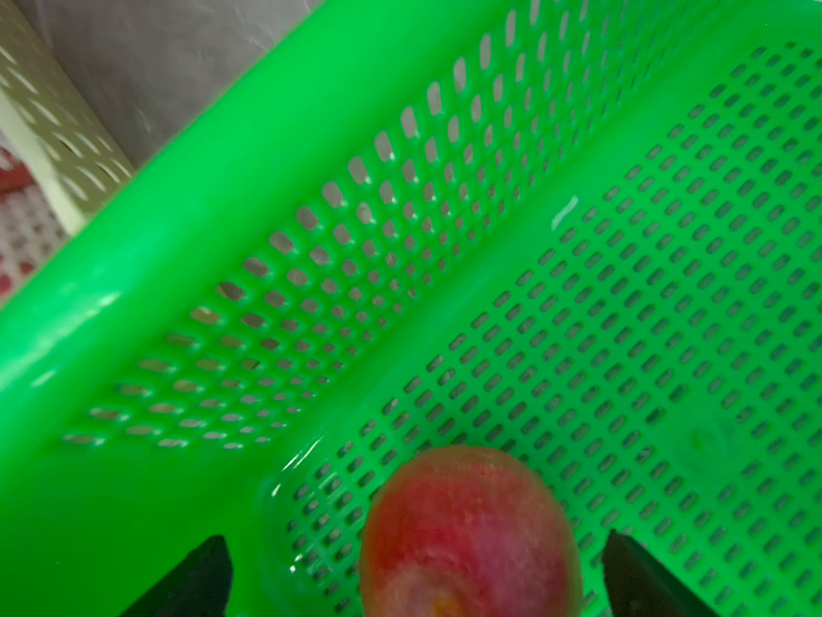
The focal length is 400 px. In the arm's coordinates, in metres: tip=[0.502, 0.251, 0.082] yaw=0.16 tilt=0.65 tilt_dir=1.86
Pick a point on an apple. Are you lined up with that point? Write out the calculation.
Apple: pixel (467, 568)
Spot straight below the gripper: (422, 553)
Offset right in the picture ≈ 0.012 m
Offset up in the picture ≈ -0.003 m
Picture right, in the arm's axes = (cos(yaw), sin(yaw)) = (cos(0.16), sin(0.16)) = (0.987, 0.159)
Picture up, in the arm's axes = (-sin(yaw), cos(yaw)) = (-0.159, 0.987)
Move = offset right × picture right + offset up × picture up = 0.012 × (0.987, 0.159) + (-0.003) × (-0.159, 0.987) = (0.012, -0.001) m
New position = tip + move = (0.502, 0.251) + (0.012, -0.001) = (0.514, 0.250) m
Distance to move = √(0.012² + (-0.001)²) = 0.012 m
Lined up (within 0.02 m)? 0.012 < 0.02, so yes
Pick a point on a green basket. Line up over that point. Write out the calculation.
Green basket: pixel (171, 233)
Spot straight below the gripper: (422, 553)
Offset right in the picture ≈ -0.045 m
Offset up in the picture ≈ 0.063 m
Picture right, in the arm's axes = (cos(yaw), sin(yaw)) = (cos(0.16), sin(0.16)) = (0.987, 0.159)
Picture up, in the arm's axes = (-sin(yaw), cos(yaw)) = (-0.159, 0.987)
Move = offset right × picture right + offset up × picture up = -0.045 × (0.987, 0.159) + 0.063 × (-0.159, 0.987) = (-0.054, 0.055) m
New position = tip + move = (0.502, 0.251) + (-0.054, 0.055) = (0.448, 0.306) m
Distance to move = √((-0.054)² + 0.055²) = 0.077 m
Already lined up (within 0.02 m)? 0.077 ≥ 0.02, so no
